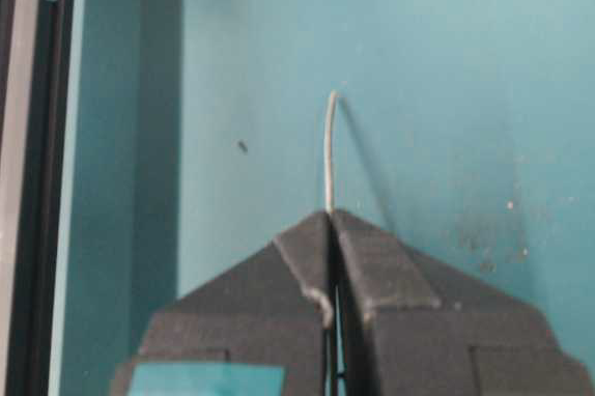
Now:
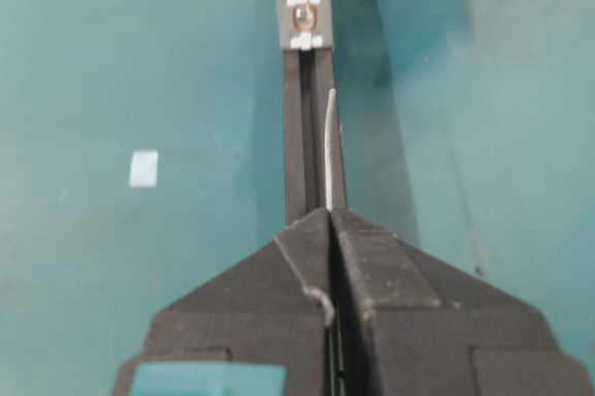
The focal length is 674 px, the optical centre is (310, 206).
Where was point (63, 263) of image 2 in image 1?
out of view
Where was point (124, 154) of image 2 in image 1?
out of view
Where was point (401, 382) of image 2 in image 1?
on the gripper
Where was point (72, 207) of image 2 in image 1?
out of view
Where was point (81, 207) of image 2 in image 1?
out of view
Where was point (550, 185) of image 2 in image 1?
[351, 25]
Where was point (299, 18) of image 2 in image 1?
out of view
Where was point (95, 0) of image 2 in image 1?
out of view
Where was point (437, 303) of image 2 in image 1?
on the gripper
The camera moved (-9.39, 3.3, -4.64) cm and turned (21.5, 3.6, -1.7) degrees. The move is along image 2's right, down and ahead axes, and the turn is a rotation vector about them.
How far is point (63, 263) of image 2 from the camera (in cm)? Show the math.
Same point in image 1: out of view, so can't triangulate
Depth ~ 24.7 cm
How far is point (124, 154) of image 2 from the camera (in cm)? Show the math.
Same point in image 1: out of view, so can't triangulate
Depth ~ 27.7 cm
